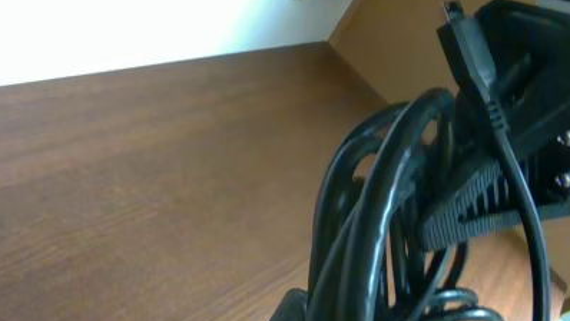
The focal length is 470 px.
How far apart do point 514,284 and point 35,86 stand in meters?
0.88

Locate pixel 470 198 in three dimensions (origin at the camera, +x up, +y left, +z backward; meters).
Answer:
(-0.013, -0.064, -0.155)

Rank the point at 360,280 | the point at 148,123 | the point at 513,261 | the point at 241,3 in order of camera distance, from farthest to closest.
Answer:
the point at 513,261 > the point at 241,3 > the point at 148,123 > the point at 360,280

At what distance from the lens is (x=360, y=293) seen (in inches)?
3.17

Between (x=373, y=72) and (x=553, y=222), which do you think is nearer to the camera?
(x=553, y=222)

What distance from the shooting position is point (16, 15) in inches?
22.61

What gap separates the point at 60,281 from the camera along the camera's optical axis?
51.1 centimetres

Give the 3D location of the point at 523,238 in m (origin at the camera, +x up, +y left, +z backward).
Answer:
(-0.178, -0.541, -1.001)

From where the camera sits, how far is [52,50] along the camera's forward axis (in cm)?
65.0

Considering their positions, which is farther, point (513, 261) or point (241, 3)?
point (513, 261)

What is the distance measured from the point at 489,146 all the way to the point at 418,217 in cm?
3.4

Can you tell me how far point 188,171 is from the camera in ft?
2.26

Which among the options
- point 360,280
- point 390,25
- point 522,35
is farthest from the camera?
point 390,25

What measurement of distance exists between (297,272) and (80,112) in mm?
369

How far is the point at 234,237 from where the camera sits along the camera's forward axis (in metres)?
0.65

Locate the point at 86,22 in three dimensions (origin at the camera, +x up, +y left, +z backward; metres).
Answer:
(0.185, 0.262, -0.650)

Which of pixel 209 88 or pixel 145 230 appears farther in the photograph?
pixel 209 88

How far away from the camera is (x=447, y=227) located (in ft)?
0.51

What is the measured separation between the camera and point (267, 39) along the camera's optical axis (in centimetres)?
99.3

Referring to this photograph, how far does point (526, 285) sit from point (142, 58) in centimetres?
83.1

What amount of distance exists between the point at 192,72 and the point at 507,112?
743mm

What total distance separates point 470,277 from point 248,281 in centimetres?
44.5

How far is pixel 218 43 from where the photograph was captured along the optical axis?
884 millimetres
